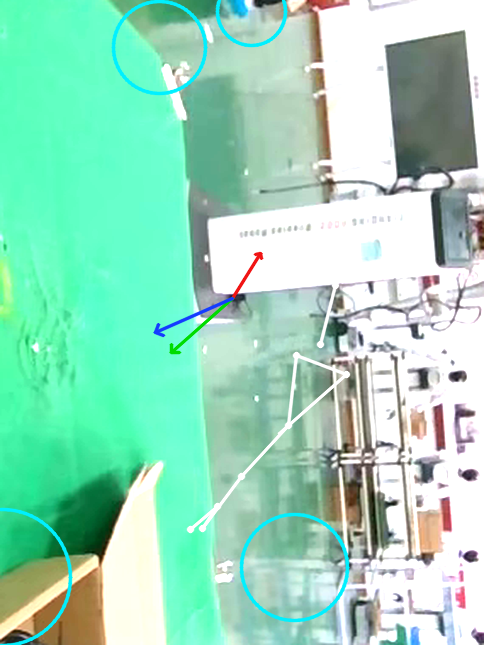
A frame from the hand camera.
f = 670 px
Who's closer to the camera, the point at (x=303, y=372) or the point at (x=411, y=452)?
The point at (x=303, y=372)
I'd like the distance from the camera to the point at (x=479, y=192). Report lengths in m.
About 2.63m
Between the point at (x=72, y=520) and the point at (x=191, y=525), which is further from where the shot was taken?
The point at (x=191, y=525)
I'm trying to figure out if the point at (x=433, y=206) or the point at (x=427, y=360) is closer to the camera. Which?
The point at (x=433, y=206)
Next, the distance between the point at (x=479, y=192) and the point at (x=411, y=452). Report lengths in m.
About 3.58m
